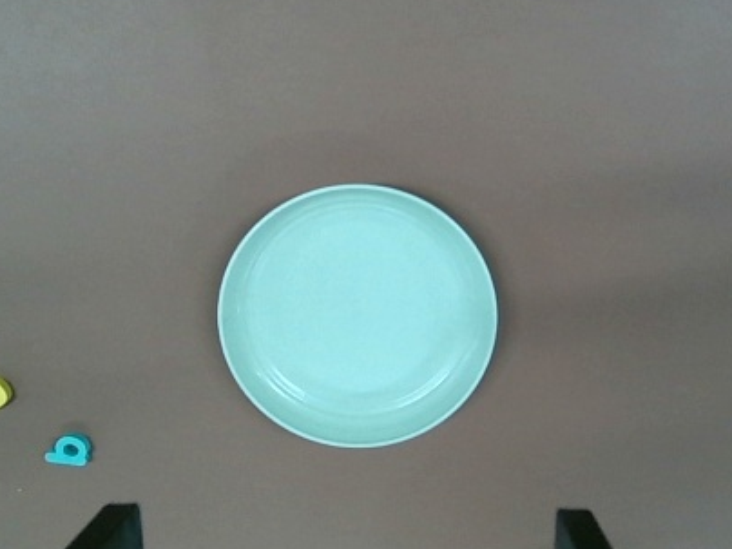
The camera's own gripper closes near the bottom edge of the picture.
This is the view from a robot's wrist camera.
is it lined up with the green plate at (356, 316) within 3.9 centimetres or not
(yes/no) yes
